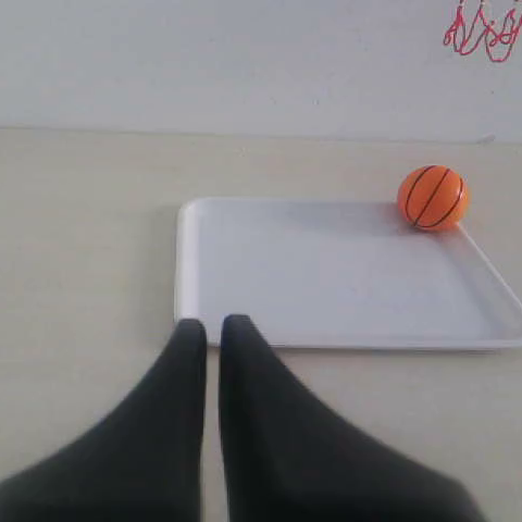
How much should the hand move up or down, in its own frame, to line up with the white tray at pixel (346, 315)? The TCP, moving up or down in the gripper's own frame to center on the white tray at pixel (346, 315), needs to go 12.5 cm down.
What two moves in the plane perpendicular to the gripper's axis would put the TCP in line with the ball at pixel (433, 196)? To line the gripper up with the ball at pixel (433, 196) in its own frame, it should move 19.2 cm right and 6.1 cm down.
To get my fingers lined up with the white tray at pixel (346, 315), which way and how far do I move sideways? Roughly 9.8 cm right for the white tray at pixel (346, 315).
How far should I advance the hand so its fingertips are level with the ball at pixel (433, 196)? Approximately 35.6 cm.
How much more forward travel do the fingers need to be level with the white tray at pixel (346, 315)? About 25.6 cm along the axis.
